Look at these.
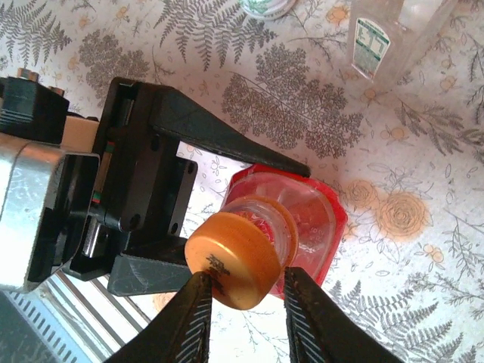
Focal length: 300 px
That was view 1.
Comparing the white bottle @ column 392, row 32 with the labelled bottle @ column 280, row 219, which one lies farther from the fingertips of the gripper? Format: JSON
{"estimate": "white bottle"}
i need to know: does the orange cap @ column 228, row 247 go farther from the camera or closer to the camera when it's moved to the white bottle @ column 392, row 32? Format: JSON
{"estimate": "farther"}
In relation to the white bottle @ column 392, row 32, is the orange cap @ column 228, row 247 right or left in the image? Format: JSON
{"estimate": "left"}
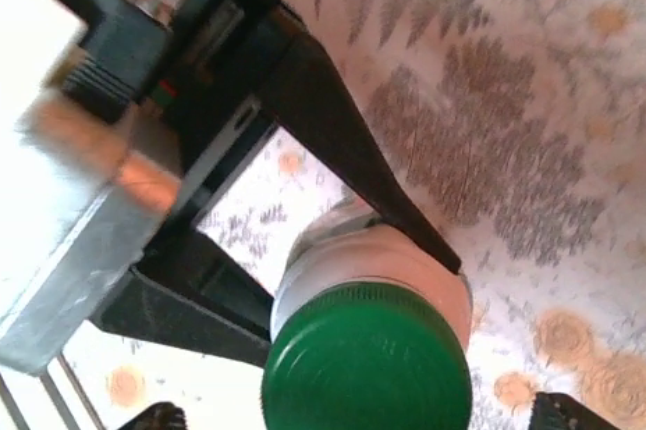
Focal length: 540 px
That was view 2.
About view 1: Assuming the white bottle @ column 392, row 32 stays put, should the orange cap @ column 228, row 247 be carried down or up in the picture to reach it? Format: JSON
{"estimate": "up"}
